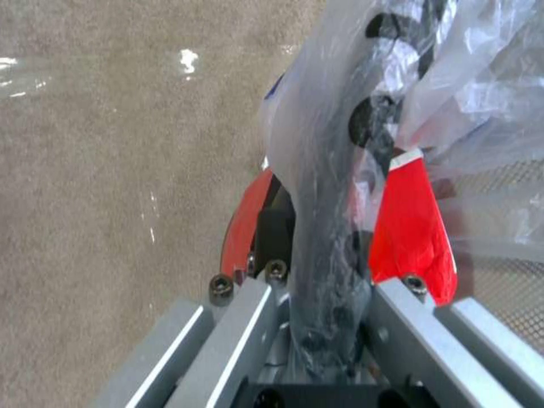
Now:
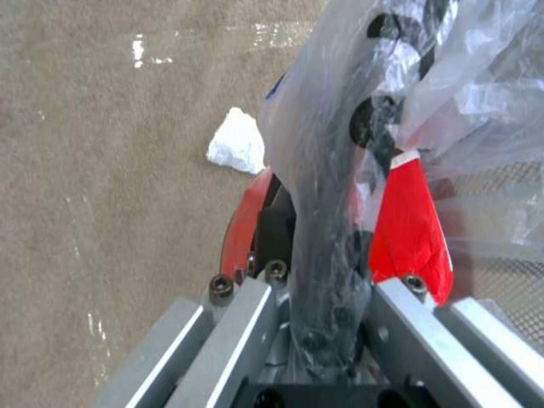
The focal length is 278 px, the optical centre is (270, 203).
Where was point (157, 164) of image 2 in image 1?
[216, 170]
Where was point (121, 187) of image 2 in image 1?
[184, 188]
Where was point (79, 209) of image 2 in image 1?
[146, 204]
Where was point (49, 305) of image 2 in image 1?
[117, 288]
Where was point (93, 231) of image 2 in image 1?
[158, 225]
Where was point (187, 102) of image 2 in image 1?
[246, 114]
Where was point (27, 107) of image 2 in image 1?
[110, 108]
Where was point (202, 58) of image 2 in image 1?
[261, 74]
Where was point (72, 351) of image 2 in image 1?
[134, 332]
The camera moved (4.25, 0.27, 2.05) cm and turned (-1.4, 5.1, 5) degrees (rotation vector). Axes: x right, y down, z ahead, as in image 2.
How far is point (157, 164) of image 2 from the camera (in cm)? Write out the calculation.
In image 1: (216, 170)
Lens distortion: small, but non-square pixels can throw off triangulation
Depth ≈ 44.2 cm
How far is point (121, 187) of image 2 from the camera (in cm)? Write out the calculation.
In image 1: (184, 188)
Lens distortion: small
Corrected for the turn = (184, 188) rotated by (1.4, -5.1, -5) degrees = (155, 189)
Parallax in x = 155 - 121 = 34 px
Pixels from centre = 155 - 270 = -115 px
Depth = (focal length · move right - pixels from centre · move ahead) / parallax = (278 · 4.25 - (-115) · 2.05) / 34 = (1181.5 - (-235.75)) / 34 = 1417.25 / 34 = 41.7 cm
